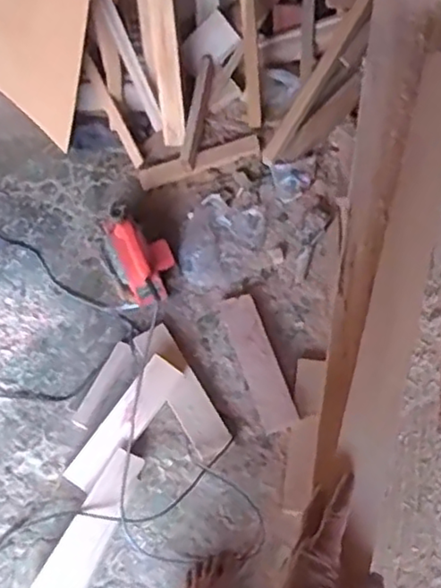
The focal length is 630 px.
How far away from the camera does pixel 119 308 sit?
1603mm

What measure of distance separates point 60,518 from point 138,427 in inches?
10.20

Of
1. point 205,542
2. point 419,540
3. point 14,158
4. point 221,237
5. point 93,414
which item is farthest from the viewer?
point 14,158

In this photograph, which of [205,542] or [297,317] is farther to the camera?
[297,317]

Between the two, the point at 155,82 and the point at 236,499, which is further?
the point at 155,82

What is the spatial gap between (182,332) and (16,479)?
514 mm

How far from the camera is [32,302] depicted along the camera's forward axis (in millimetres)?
1651

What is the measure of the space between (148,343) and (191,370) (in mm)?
124

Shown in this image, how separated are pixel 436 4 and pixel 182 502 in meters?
1.073

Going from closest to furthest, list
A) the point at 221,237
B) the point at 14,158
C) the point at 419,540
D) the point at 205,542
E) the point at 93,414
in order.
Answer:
the point at 419,540 < the point at 205,542 < the point at 93,414 < the point at 221,237 < the point at 14,158

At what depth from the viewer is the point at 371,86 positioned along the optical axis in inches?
40.02

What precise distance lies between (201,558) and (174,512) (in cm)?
11.7

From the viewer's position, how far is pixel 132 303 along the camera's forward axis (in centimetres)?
159.8

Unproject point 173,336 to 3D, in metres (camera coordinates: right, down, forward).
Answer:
(-0.114, 0.107, 1.541)

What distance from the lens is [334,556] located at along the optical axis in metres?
0.562

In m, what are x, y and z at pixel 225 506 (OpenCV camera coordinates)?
(0.011, 0.473, 1.358)

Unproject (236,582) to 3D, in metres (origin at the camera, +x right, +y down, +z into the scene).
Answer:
(0.032, 0.593, 1.237)

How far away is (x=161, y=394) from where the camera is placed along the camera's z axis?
1451 mm

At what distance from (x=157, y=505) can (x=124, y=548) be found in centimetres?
11.3

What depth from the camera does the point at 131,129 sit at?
1.860 meters

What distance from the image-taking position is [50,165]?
1865 mm

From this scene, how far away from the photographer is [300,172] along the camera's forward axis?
5.695ft
